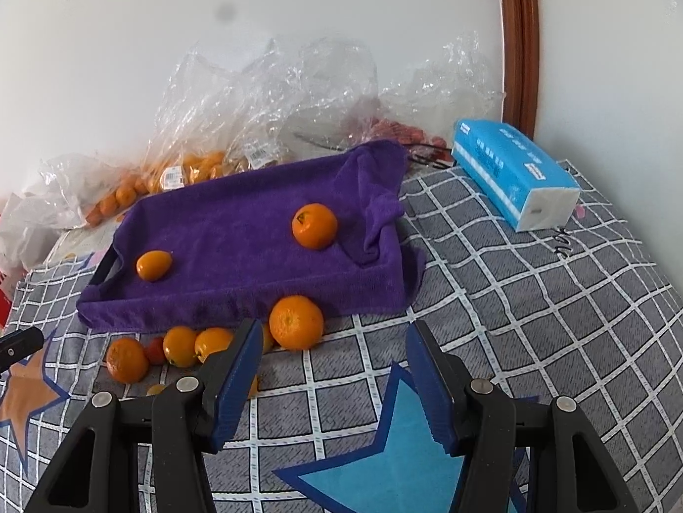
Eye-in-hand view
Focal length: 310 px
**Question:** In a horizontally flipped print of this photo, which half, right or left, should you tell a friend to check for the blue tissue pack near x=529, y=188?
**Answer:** Left

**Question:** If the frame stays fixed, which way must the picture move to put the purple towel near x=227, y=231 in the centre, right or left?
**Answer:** Right

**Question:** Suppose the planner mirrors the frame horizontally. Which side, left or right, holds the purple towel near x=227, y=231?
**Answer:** Right

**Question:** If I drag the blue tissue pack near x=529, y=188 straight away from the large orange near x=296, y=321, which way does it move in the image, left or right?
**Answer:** Right

